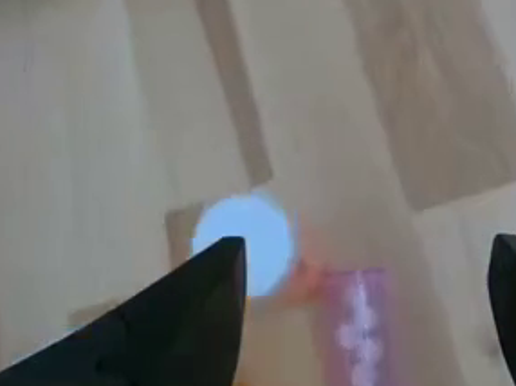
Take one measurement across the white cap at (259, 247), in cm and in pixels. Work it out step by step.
Physical size ~ 2.6 cm
Edges: (208, 208), (290, 270)
Apparent size = sqrt((290 - 208)**2 + (270 - 208)**2) = 103 px
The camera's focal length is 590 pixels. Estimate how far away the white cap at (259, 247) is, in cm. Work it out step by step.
Depth = focal length * physical size / apparent size = 590 * 2.6 / 103 = 14.9 cm
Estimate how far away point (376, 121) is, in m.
0.210
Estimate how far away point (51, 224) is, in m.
0.225
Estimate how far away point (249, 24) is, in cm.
22.9
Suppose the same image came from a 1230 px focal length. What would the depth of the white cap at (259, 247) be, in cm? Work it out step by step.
Depth = focal length * physical size / apparent size = 1230 * 2.6 / 103 = 31.0 cm
